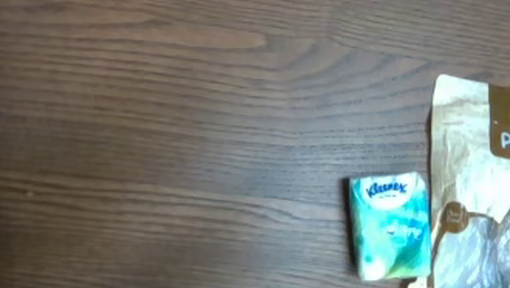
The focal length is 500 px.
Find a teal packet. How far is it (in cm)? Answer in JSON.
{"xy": [390, 197], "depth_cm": 36.0}
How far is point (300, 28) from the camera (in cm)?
38.8
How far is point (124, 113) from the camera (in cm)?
36.7
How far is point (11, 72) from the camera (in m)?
0.357
